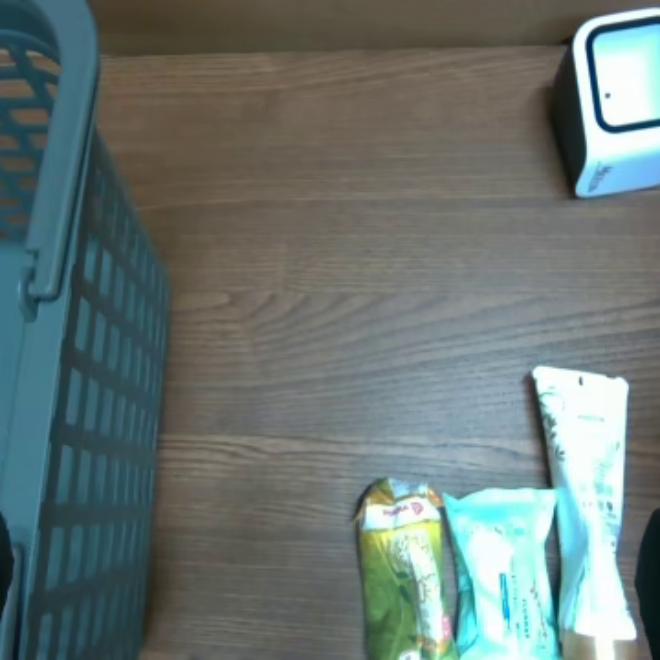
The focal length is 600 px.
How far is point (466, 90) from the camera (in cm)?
56.1
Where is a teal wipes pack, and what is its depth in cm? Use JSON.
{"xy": [501, 519], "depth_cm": 42.8}
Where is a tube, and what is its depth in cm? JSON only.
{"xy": [582, 396], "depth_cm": 45.3}
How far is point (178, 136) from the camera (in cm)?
56.9
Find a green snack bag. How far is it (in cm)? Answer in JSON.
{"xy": [398, 516], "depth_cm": 42.0}
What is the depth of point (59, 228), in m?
0.230
